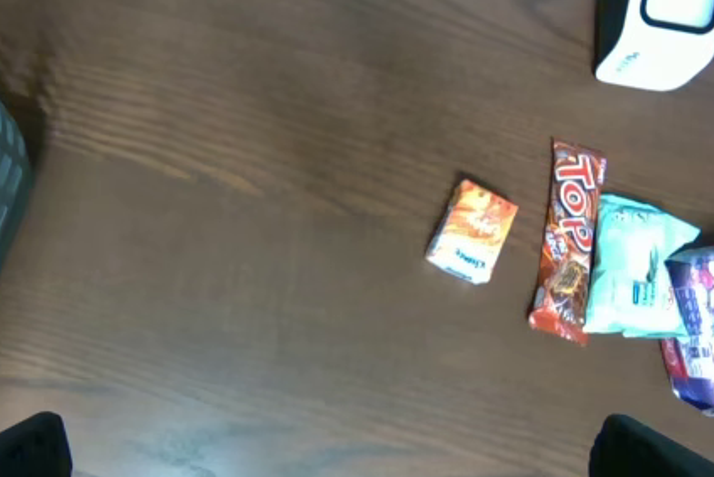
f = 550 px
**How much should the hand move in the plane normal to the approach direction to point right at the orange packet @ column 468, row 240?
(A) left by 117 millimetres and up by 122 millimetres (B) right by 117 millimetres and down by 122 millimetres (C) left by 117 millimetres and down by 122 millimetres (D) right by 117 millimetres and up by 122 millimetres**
B

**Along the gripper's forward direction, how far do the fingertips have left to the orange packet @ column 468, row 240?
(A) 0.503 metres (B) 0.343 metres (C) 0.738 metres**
B

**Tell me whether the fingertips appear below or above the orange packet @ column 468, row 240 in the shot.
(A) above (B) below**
B

